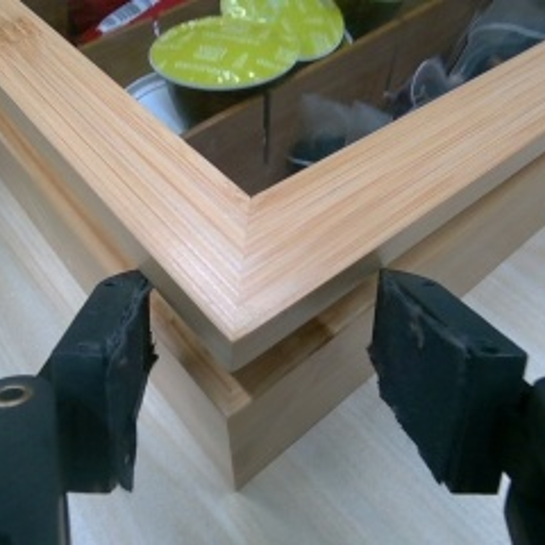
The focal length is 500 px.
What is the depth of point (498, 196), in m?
0.131
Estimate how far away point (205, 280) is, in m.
0.083
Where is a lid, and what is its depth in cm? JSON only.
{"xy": [219, 53], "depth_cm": 17.1}
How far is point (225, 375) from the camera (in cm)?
9.2
